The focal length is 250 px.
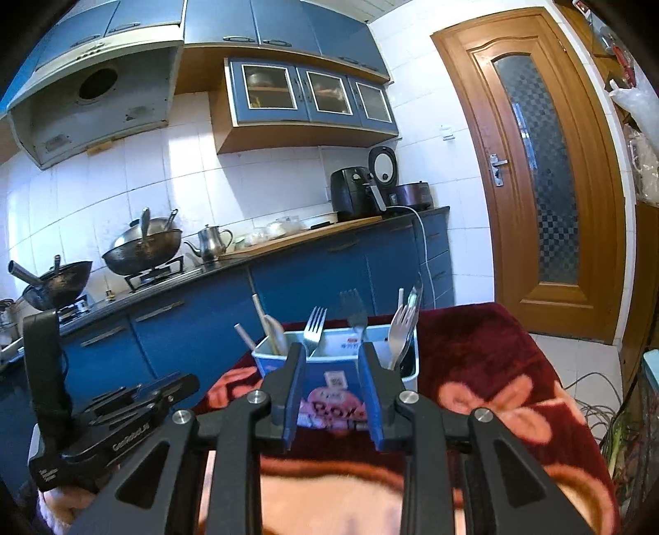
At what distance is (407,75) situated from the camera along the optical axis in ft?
3.841

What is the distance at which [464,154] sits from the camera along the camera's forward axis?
45.90 inches

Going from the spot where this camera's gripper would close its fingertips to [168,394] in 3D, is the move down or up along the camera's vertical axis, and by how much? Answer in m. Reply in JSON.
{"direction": "down", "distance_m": 0.049}

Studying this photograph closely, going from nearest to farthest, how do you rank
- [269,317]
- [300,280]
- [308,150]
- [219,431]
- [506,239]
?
[219,431] < [269,317] < [300,280] < [506,239] < [308,150]

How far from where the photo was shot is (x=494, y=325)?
39.8 centimetres

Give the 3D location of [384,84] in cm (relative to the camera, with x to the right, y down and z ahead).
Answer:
(37.6, -138.7, 130.3)

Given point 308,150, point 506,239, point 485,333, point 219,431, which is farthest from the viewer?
point 308,150

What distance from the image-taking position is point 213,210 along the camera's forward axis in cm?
108.3

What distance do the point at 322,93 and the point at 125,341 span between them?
4.495ft

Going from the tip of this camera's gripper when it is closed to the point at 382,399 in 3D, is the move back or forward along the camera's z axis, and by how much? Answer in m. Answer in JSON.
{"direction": "back", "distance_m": 0.047}

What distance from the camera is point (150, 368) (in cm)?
54.2

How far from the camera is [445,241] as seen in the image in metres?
1.426

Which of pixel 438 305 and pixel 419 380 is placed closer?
pixel 419 380

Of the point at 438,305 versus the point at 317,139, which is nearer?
the point at 317,139

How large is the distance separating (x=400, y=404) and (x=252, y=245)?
103.3 cm

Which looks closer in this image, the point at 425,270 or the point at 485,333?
the point at 485,333

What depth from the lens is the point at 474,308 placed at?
489mm

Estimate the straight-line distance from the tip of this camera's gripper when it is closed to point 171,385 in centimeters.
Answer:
14.5

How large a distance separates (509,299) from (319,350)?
4.574 feet

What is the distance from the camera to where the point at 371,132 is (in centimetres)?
129.7

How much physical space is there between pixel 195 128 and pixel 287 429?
54.84 inches

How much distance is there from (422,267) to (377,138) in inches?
35.46

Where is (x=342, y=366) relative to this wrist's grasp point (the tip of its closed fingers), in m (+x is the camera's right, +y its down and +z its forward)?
(0.011, 0.043, 0.110)

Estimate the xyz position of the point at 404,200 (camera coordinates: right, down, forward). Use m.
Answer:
(0.423, -0.486, 1.345)

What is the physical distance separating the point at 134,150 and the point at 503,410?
1499 mm

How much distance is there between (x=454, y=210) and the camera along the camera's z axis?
4.473 feet

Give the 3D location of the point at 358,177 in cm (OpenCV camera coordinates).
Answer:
(14.5, -54.5, 119.4)
